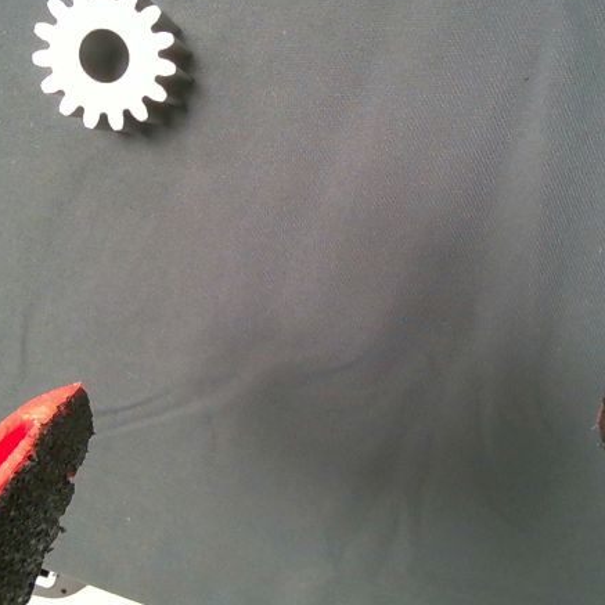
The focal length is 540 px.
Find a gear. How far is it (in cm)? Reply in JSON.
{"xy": [104, 58], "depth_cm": 15.9}
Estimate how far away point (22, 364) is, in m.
0.20
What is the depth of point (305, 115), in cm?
17.9
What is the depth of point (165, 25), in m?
0.16
